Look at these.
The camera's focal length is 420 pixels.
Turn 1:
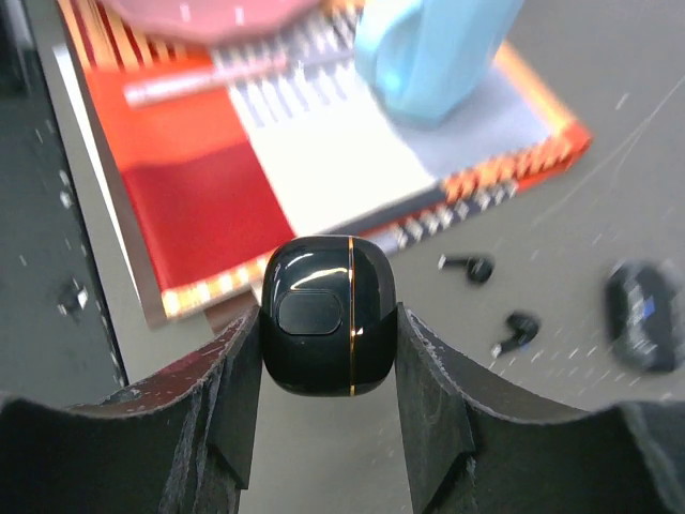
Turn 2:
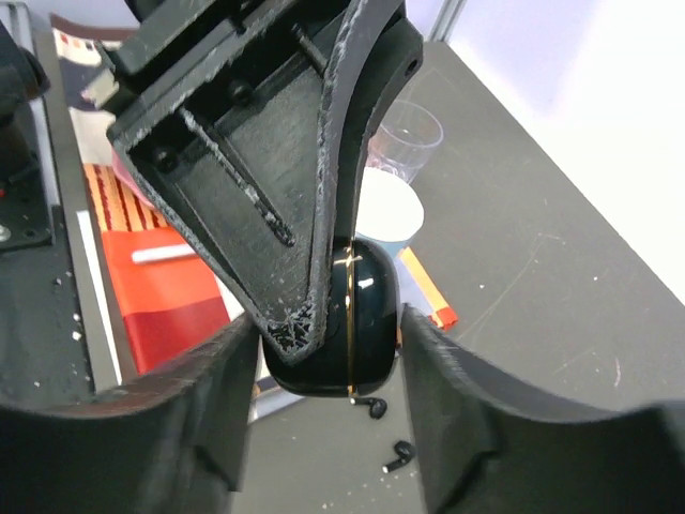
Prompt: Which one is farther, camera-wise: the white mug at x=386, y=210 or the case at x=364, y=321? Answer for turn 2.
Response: the white mug

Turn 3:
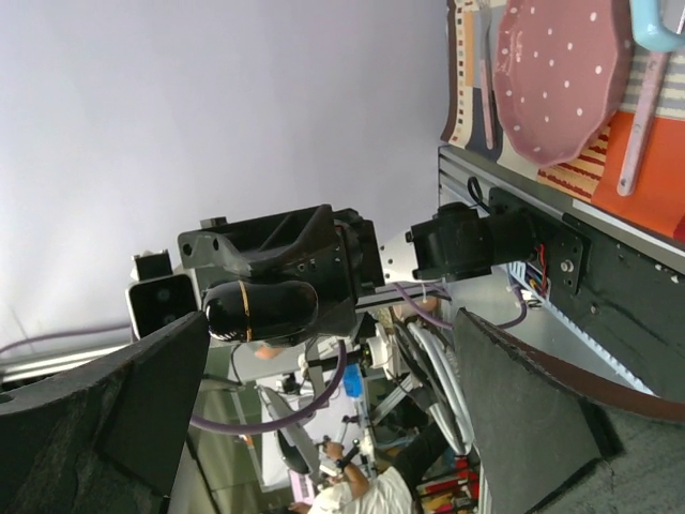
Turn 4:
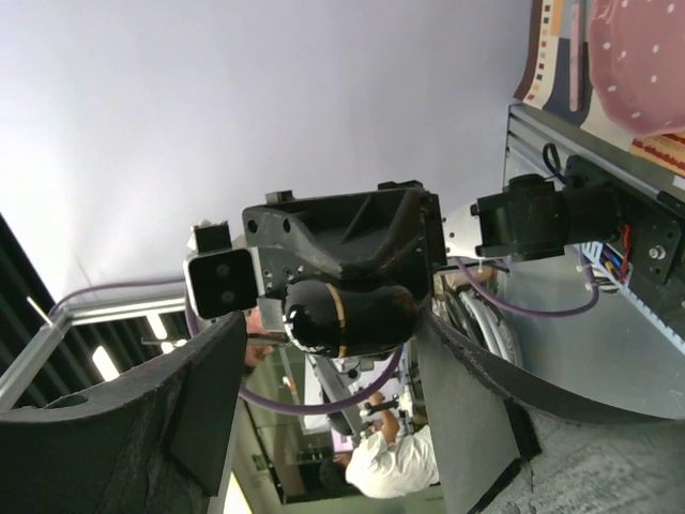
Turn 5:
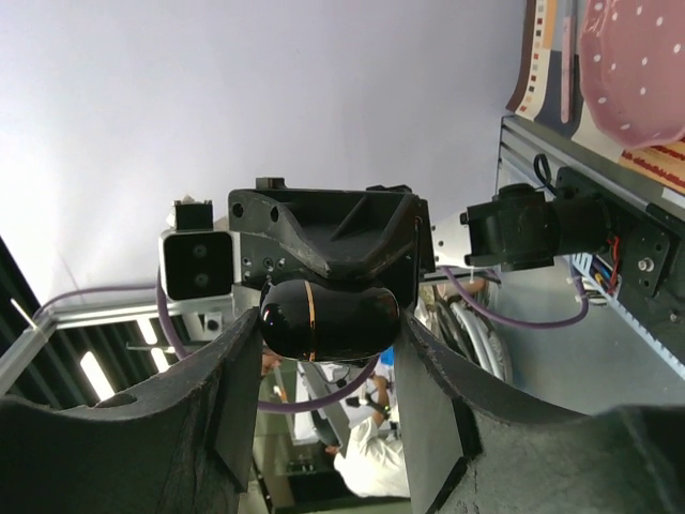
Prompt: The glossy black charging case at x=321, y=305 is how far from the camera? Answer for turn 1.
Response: about 13.2 centimetres

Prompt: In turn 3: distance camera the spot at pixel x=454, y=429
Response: about 79.4 centimetres

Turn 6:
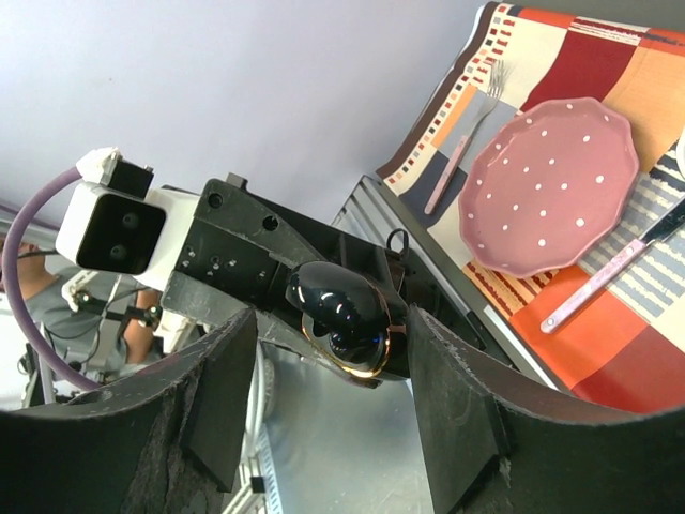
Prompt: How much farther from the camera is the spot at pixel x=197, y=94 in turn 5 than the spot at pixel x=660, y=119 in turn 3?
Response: 33.1 centimetres

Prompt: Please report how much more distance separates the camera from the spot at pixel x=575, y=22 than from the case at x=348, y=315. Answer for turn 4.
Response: about 34.3 centimetres

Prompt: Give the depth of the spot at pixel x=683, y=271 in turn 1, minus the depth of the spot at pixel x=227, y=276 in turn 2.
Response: 14.8 centimetres

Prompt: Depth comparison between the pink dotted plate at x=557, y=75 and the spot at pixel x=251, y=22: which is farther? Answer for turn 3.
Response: the spot at pixel x=251, y=22

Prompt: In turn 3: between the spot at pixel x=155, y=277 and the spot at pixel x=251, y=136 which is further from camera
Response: the spot at pixel x=251, y=136

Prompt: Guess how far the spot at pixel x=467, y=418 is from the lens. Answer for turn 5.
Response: about 6.5 centimetres

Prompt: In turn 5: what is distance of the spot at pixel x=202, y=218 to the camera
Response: about 26.0 centimetres

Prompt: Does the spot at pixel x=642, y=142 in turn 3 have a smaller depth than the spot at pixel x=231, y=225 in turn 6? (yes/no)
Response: no

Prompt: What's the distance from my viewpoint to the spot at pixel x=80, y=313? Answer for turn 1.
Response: about 23.1 centimetres

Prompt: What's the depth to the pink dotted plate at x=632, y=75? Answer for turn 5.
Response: about 38.2 centimetres

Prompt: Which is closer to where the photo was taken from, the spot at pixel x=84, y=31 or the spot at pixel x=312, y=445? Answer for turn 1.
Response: the spot at pixel x=312, y=445

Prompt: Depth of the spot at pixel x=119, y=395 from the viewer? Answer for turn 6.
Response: about 7.5 centimetres

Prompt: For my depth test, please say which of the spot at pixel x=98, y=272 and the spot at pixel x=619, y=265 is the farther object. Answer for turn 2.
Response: the spot at pixel x=619, y=265

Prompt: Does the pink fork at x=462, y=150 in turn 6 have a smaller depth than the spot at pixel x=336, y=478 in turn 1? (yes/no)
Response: no

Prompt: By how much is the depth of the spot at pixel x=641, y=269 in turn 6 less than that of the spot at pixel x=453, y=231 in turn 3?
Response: 11.6 centimetres

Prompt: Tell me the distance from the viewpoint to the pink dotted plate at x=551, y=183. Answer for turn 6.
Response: about 43.7 centimetres

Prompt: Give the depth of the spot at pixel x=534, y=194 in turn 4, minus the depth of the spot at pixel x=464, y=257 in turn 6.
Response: -8.8 centimetres

